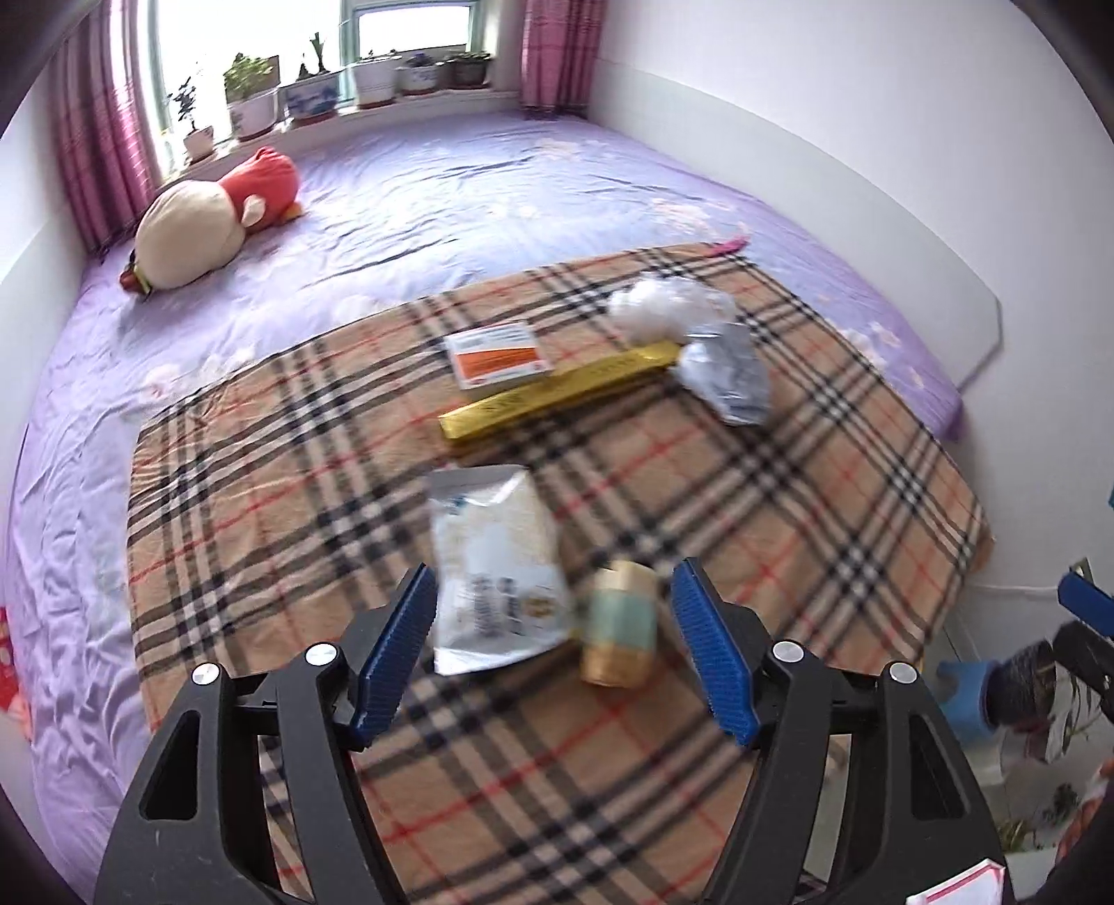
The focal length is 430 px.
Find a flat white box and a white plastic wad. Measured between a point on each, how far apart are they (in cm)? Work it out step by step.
Flat white box: at (498, 356), depth ~ 23.5 cm
White plastic wad: at (669, 307), depth ~ 25.0 cm
Offset in the image plane ~ 11.0 cm
Depth offset = 25.0 - 23.5 = 1.5 cm
Straight-line distance = sqrt(offset in the image plane**2 + depth offset**2) = sqrt(11.0**2 + 1.5**2) = 11.1 cm
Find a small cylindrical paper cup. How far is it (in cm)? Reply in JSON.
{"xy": [620, 627], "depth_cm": 14.9}
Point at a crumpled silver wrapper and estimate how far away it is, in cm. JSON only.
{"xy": [728, 376], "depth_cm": 22.1}
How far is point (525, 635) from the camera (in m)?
0.15
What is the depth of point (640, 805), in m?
0.13
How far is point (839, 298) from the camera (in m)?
0.84
